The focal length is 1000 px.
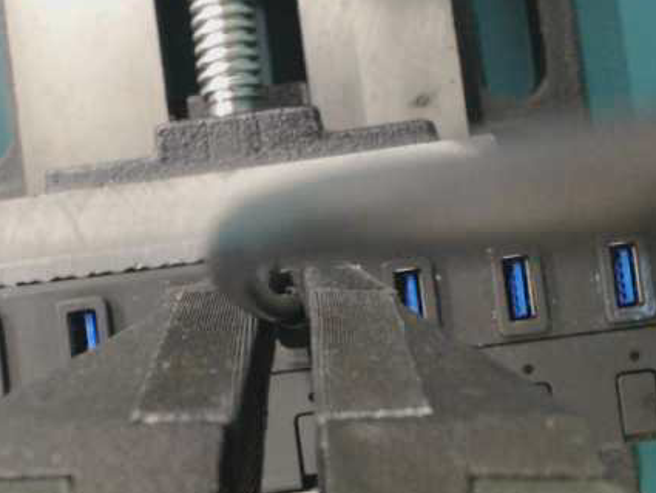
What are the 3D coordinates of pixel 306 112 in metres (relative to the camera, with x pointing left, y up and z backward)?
(0.004, 0.025, -0.186)

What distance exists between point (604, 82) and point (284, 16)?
0.256 feet

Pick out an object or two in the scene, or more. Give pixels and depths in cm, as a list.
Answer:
- fixed hub [627,405]: 18.7 cm

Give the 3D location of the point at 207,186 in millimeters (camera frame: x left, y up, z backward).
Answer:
(22, 11, -183)

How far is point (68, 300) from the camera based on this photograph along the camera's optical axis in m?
0.180

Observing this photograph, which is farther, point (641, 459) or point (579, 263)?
point (641, 459)

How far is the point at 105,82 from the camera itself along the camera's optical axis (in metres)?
0.194

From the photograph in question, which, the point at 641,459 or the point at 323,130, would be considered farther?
the point at 641,459

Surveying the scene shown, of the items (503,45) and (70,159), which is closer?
(70,159)

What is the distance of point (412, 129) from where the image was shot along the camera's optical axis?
18.8cm

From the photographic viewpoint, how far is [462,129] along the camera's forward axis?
0.191m

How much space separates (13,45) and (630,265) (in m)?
0.126

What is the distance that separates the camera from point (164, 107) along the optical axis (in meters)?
0.192

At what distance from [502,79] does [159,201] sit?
0.317ft

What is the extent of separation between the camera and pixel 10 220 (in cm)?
18.5

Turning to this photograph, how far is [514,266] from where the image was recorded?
0.188 m

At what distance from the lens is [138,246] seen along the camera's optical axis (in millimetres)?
181
